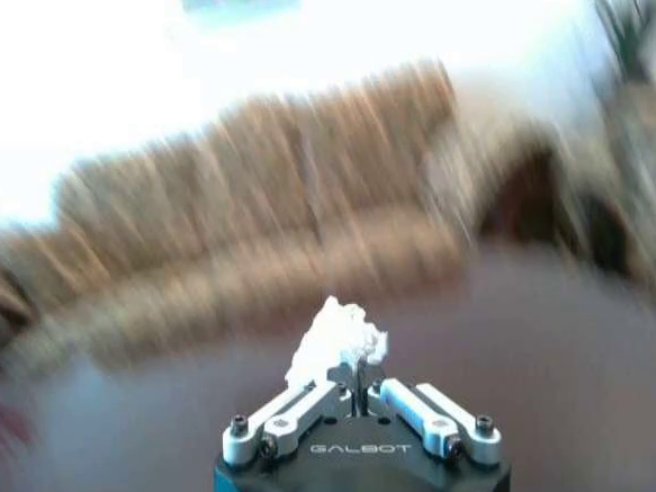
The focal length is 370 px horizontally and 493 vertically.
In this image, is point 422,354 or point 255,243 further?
point 255,243

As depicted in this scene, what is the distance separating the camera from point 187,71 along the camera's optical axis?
6.577ft

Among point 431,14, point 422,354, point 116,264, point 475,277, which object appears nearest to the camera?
point 422,354

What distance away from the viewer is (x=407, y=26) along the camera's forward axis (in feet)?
6.498

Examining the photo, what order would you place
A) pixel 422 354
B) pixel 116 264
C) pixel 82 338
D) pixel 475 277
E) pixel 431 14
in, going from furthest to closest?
pixel 431 14
pixel 116 264
pixel 82 338
pixel 475 277
pixel 422 354

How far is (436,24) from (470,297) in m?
1.637

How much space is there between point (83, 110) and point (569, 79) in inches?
105.86

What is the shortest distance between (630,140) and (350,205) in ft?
3.393

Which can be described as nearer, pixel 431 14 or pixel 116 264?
pixel 116 264

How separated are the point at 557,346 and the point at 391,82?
57.10 inches

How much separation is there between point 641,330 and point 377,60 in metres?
1.752

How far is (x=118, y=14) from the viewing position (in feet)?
6.425

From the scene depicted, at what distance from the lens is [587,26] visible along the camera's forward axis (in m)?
1.977

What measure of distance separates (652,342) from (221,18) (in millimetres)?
2071

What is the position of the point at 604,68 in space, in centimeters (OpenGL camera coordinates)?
(152.6, 73.5, -201.0)

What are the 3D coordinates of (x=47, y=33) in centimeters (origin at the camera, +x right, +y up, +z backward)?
(-150.0, 85.3, -196.8)

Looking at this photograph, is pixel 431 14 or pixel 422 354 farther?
pixel 431 14

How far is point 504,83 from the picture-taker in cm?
201.9

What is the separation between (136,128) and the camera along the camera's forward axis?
203.8 cm

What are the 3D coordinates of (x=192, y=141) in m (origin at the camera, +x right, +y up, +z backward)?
(-0.669, 0.389, -1.820)

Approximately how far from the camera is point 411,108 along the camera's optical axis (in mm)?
1727

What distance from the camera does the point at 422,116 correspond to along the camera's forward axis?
1724 mm

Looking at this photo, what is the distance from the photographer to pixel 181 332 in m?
1.207
